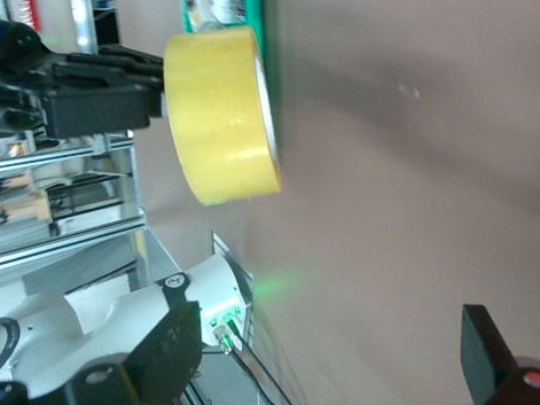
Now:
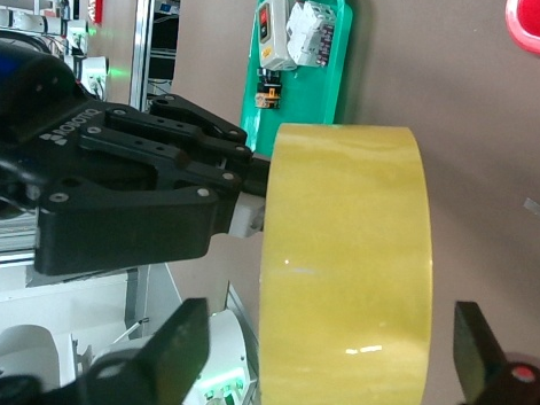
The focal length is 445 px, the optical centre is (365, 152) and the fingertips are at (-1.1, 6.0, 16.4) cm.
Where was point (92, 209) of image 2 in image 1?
[73, 95]
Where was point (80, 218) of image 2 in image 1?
[67, 102]
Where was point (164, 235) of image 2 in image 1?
[119, 112]
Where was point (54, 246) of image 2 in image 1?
[56, 120]
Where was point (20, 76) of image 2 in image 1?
[6, 34]
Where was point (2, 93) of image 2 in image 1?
[0, 45]
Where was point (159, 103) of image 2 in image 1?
[103, 50]
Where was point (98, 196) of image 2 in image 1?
[74, 92]
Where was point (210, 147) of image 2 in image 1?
[142, 69]
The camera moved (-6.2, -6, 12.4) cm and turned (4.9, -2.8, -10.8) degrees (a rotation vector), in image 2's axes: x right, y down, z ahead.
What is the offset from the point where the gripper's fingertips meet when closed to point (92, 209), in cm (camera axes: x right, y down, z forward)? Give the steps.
Match in image 1: (73, 95)
Lens distortion: small
With the camera's turn undone = (73, 95) rotated by (-4.9, 2.8, 10.8) degrees = (118, 85)
Disparity in y = 85 - 209 = -124 px
Pixels from centre = 85 - 152 = -67 px
Depth = (focal length · move down - pixels from centre · move ahead) / disparity = (445 · (-6) - (-67) · 12.4) / (-124) = (-2670 - (-830.8)) / (-124) = -1839.2 / (-124) = 14.8 cm
Right of the camera = (x - centre x) · depth / focal length = (92 - 365) · 14.8 / 445 = -9.1 cm
Down from the camera = (y - centre y) · depth / focal length = (209 - 152) · 14.8 / 445 = 1.9 cm
From the fingertips = (right, down, depth) - fingertips = (-9.1, 1.9, 14.8) - (-1.1, 6.0, 16.4) = (-8.0, -4.1, -1.6) cm
Between the fingers? no
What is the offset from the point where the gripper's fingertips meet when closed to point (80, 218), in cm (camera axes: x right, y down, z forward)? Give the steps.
Match in image 1: (67, 102)
Lens distortion: small
With the camera's turn undone = (67, 102) rotated by (-4.9, 2.8, 10.8) degrees = (111, 90)
Disparity in y = 90 - 218 = -128 px
Pixels from centre = 90 - 152 = -62 px
Depth = (focal length · move down - pixels from centre · move ahead) / disparity = (445 · (-6) - (-62) · 12.4) / (-128) = (-2670 - (-768.8)) / (-128) = -1901.2 / (-128) = 14.9 cm
Right of the camera = (x - centre x) · depth / focal length = (80 - 365) · 14.9 / 445 = -9.5 cm
Down from the camera = (y - centre y) · depth / focal length = (218 - 152) · 14.9 / 445 = 2.2 cm
From the fingertips = (right, down, depth) - fingertips = (-9.5, 2.2, 14.9) - (-1.1, 6.0, 16.4) = (-8.4, -3.8, -1.5) cm
Between the fingers? no
